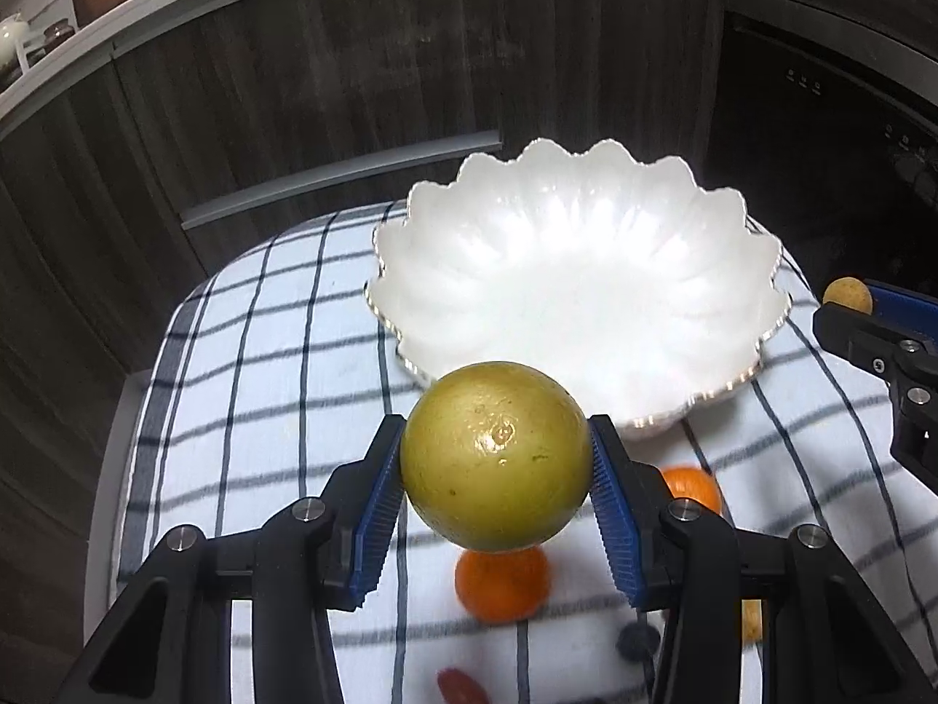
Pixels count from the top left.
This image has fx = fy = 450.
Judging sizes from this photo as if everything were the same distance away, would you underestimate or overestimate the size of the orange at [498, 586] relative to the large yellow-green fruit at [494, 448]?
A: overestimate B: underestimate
B: underestimate

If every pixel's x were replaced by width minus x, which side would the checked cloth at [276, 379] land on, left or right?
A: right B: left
A: right

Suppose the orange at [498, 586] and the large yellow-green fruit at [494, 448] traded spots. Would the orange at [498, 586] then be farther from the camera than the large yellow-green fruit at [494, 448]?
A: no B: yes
A: no

